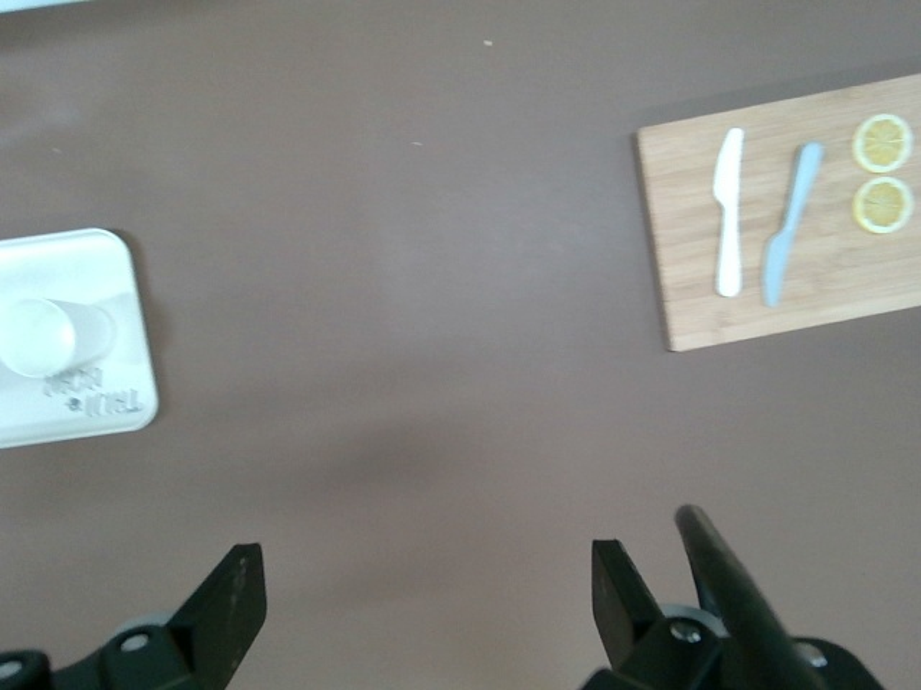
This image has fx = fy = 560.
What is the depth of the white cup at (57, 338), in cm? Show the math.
Actual size ≈ 7.2 cm
Endpoints: (57, 301), (57, 373)
Size in the image = 373 − 301 = 72 px
Depth = focal length × actual size ÷ size in the image = 560 × 7.2 ÷ 72 = 56.0 cm
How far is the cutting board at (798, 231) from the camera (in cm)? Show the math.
Actual size ≈ 23.5 cm
Endpoints: (774, 102), (816, 324)
Size in the image = √((816 − 774)² + (324 − 102)²) = 226 px
Depth = focal length × actual size ÷ size in the image = 560 × 23.5 ÷ 226 = 58.2 cm
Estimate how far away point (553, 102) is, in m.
0.58
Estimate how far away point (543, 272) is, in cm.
60.1
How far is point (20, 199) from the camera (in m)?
0.59
